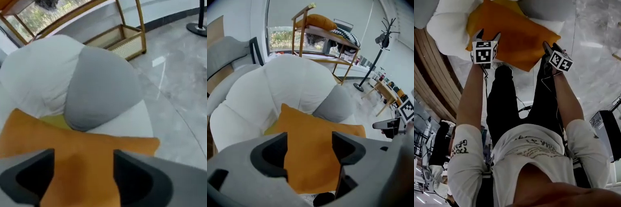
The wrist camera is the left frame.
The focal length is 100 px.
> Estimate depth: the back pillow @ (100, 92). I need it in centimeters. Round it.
30 centimeters
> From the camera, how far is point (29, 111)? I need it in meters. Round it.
0.41 meters
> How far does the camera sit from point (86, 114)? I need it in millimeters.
321 millimeters
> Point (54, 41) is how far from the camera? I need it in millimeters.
317 millimeters
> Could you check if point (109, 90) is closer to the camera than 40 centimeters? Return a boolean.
true
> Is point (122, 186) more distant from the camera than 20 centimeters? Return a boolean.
false
